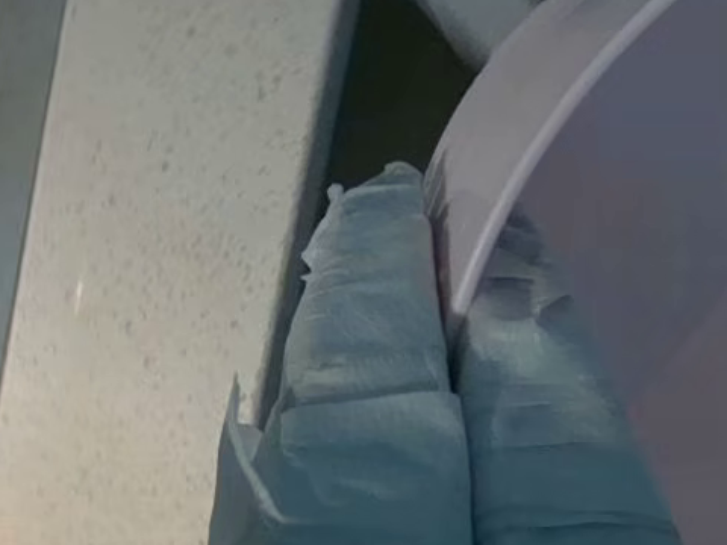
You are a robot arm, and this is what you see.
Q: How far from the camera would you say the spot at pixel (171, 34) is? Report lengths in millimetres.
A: 406 mm
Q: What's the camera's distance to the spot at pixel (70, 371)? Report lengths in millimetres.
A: 432 mm
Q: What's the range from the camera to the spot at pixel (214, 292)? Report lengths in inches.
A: 15.5 in
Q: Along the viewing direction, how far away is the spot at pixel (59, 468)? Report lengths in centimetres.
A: 43.5 cm
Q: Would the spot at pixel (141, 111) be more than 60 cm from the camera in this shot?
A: No
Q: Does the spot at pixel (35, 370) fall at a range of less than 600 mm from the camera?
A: Yes
